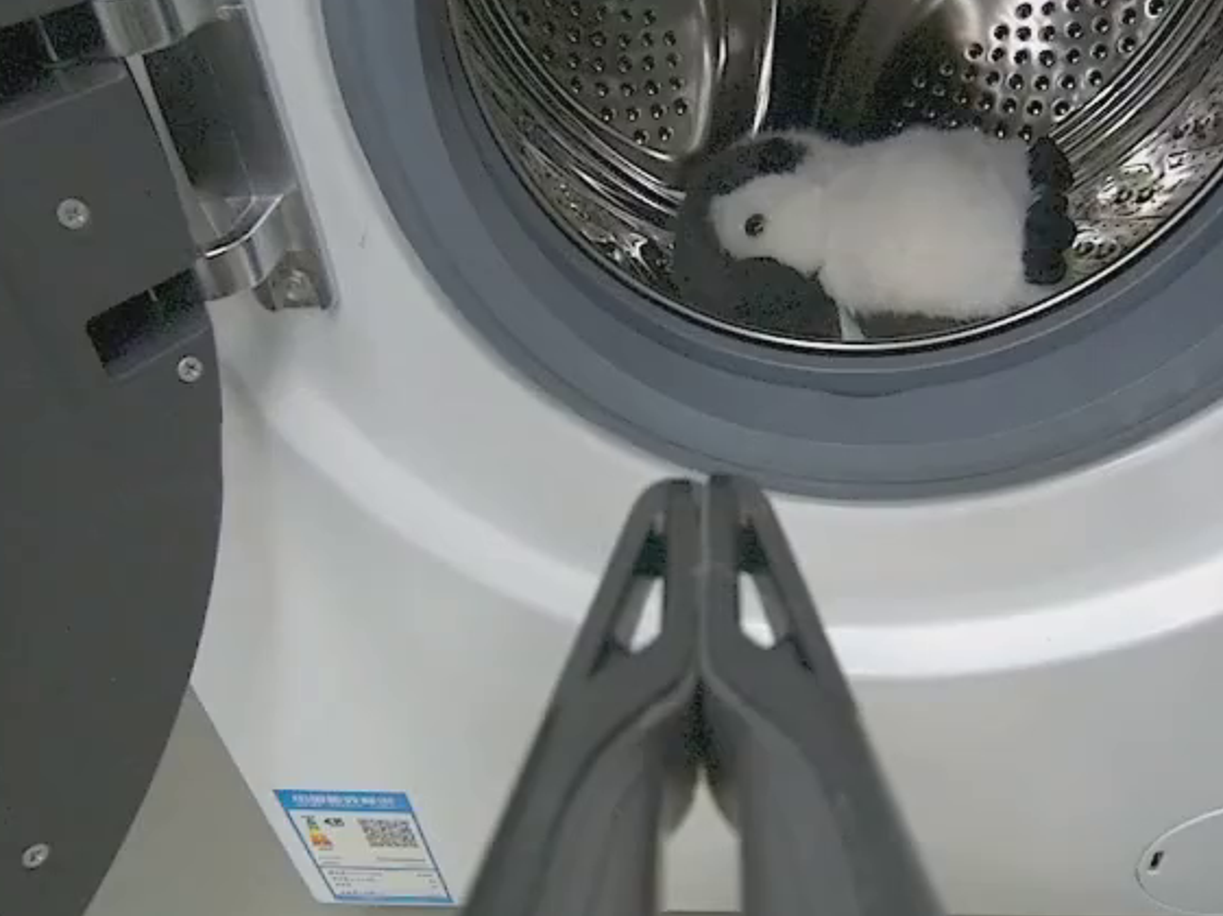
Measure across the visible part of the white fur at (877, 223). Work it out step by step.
Real size: about 16.1 cm
Edges: (716, 223), (1023, 223)
Size in pixels = 1023 - 716 = 307 px
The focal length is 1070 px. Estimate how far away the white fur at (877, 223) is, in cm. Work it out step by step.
Distance from the camera = focal length * real size / size in pixels = 1070 * 16.1 / 307 = 56.1 cm
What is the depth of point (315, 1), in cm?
31.0
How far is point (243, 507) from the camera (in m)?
0.407
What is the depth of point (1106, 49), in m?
0.613
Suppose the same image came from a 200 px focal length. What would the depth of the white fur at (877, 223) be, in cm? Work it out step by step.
Distance from the camera = focal length * real size / size in pixels = 200 * 16.1 / 307 = 10.5 cm
